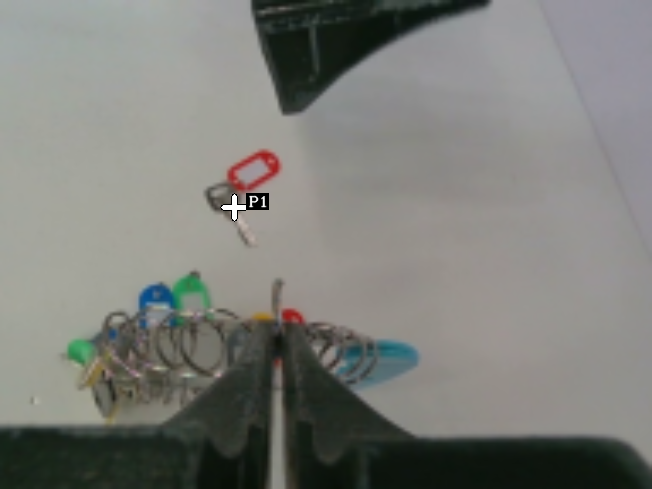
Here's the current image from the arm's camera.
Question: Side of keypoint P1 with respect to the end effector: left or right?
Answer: Left

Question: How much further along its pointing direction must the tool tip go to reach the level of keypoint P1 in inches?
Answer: 7.3 inches

